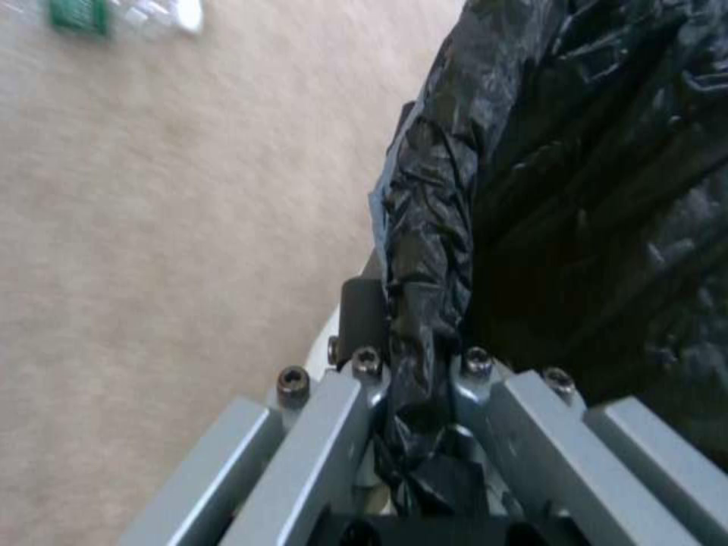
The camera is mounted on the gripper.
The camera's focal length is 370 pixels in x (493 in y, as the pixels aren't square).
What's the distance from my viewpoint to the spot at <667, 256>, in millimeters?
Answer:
~183mm.
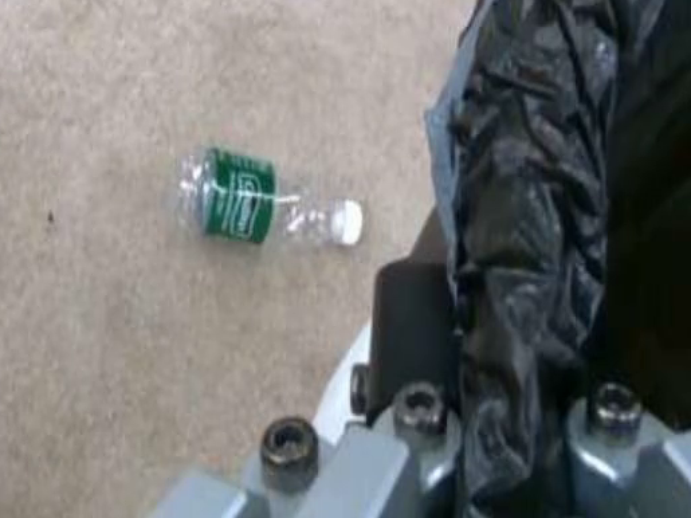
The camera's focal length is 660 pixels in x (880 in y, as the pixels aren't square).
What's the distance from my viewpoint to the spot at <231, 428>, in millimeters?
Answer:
~530mm.
